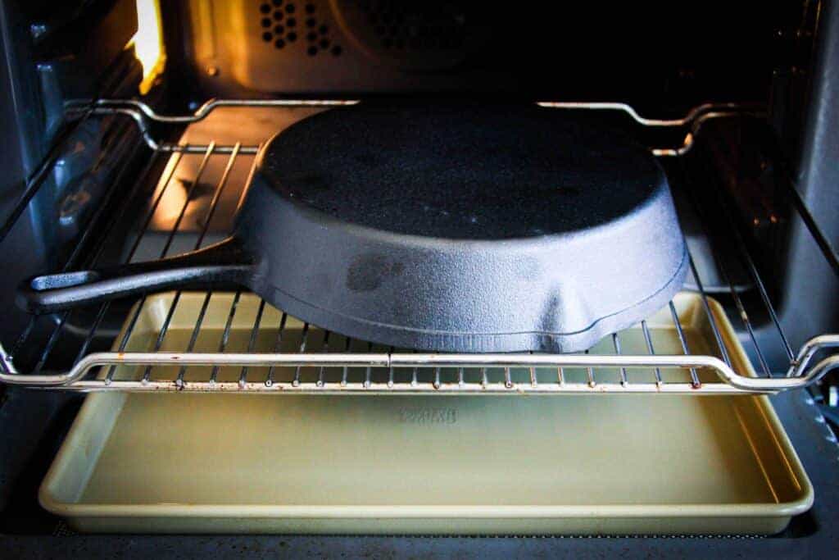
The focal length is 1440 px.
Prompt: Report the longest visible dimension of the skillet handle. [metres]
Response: Approximately 0.14 metres

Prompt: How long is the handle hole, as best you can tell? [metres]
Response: Approximately 0.04 metres

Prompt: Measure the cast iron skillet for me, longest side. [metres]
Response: Approximately 0.40 metres

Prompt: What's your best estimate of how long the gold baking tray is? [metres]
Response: Approximately 0.47 metres

